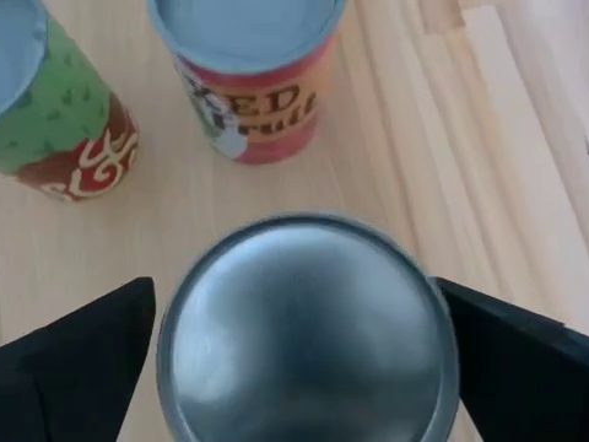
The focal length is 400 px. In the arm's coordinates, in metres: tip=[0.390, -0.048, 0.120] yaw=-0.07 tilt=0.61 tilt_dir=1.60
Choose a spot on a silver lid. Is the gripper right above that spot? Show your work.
Silver lid: pixel (306, 325)
Spot straight below the gripper: (296, 290)
Gap right in the picture: about 0.002 m
Gap up in the picture: about -0.009 m
Picture right, in the arm's axes = (cos(yaw), sin(yaw)) = (cos(-0.07), sin(-0.07)) = (0.998, -0.070)
Picture up, in the arm's axes = (-sin(yaw), cos(yaw)) = (0.070, 0.998)
Move = gap right * picture right + gap up * picture up = 0.002 * (0.998, -0.070) + (-0.009) * (0.070, 0.998) = (0.001, -0.009) m
Target = tip + move = (0.390, -0.048) + (0.001, -0.009) = (0.391, -0.057) m
Length of the move = sqrt(0.001^2 + (-0.009)^2) = 0.009 m
Lined up (within 0.02 m)? 0.009 < 0.02, so yes
